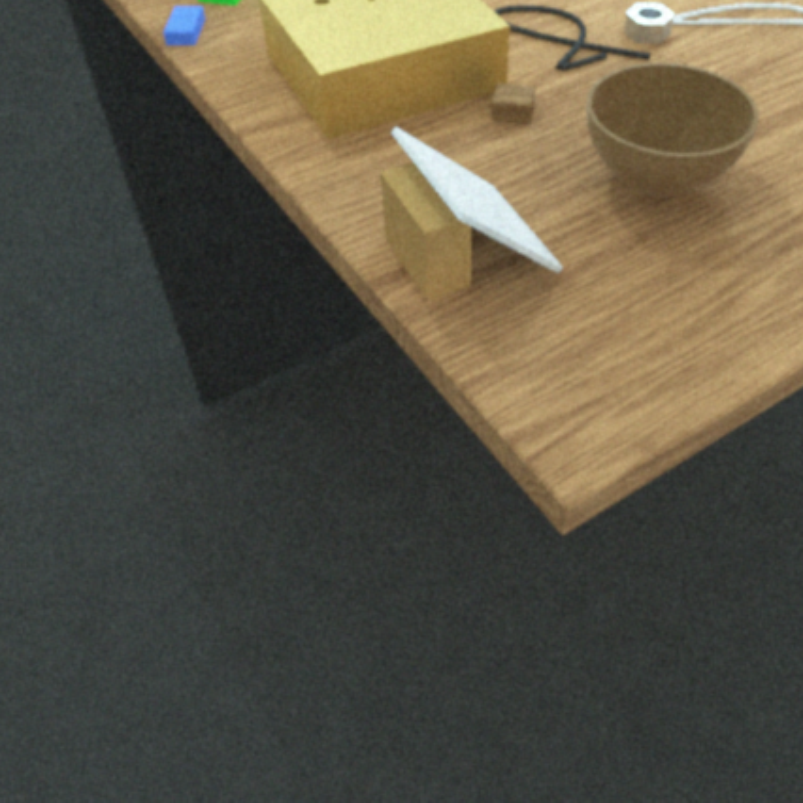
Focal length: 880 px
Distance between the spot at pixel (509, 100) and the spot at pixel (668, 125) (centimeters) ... 13.1 cm
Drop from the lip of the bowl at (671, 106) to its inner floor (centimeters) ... 6.1 cm
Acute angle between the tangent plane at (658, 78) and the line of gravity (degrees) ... 9 degrees
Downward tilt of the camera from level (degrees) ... 51 degrees
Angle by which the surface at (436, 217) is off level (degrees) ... 1 degree
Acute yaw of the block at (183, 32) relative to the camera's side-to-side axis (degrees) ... 88 degrees
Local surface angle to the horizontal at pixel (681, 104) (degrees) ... 64 degrees
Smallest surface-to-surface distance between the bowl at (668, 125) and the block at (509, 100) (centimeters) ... 6.9 cm
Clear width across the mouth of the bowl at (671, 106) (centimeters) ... 11.7 cm
